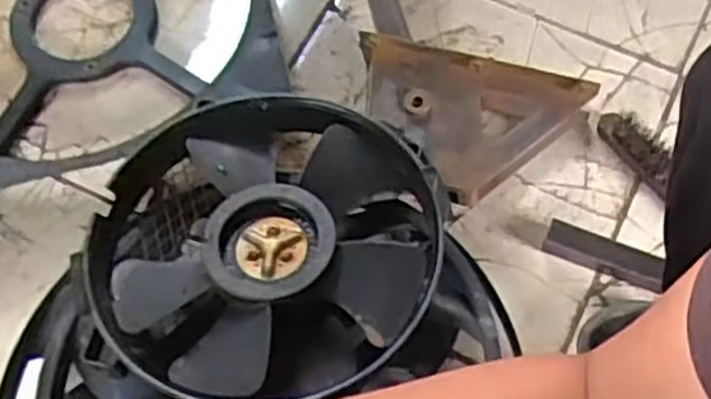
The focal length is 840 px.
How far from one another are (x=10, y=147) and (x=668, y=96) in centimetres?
69.2

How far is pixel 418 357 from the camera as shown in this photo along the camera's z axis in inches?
30.81

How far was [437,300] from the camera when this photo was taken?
789 millimetres

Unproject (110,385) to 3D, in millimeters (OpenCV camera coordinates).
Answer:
(-202, 157, 735)

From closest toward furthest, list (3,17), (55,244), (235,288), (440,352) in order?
1. (235,288)
2. (440,352)
3. (55,244)
4. (3,17)

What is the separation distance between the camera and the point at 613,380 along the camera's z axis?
0.371 m

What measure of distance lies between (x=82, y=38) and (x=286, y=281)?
1.351ft

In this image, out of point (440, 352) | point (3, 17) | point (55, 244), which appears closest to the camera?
point (440, 352)

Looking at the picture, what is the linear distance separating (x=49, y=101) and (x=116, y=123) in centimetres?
7.2

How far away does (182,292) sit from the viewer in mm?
728

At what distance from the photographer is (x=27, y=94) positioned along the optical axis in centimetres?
93.8

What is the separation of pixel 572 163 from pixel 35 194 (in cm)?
55.0

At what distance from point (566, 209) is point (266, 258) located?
1.026 ft

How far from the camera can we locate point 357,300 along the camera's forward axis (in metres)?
0.723

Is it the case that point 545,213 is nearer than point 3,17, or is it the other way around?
point 545,213

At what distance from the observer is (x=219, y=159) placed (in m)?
0.792

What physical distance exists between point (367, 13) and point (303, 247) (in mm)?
324

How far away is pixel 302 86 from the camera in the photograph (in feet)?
3.096

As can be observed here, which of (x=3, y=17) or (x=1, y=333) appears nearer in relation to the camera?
(x=1, y=333)

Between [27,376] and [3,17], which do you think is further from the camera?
[3,17]

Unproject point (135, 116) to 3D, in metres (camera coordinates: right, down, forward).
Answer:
(-0.228, -0.087, 0.930)

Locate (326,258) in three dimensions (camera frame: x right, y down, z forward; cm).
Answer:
(-2.3, 5.0, 72.3)

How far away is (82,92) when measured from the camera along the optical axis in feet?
3.079
